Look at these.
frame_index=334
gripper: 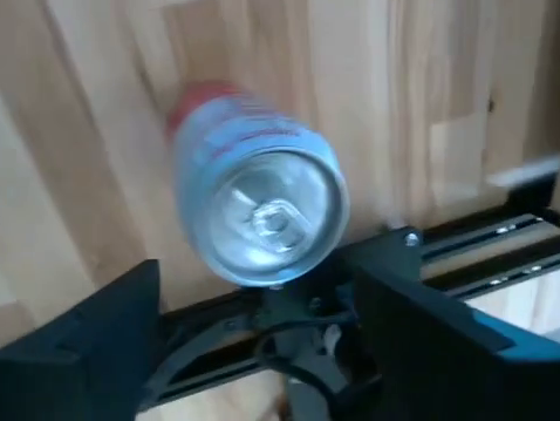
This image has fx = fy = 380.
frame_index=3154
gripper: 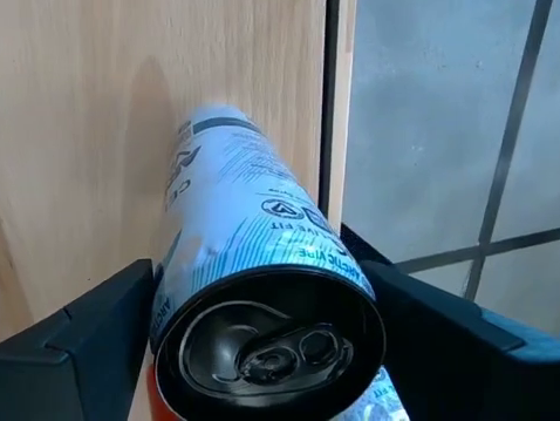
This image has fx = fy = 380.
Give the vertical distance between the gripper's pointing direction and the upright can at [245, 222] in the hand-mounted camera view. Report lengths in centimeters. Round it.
Up: 2 cm.

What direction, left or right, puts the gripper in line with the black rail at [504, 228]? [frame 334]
Right.

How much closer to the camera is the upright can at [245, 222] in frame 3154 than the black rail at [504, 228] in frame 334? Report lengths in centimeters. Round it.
22 cm.

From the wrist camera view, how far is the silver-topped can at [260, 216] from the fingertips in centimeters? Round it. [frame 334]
3 cm.

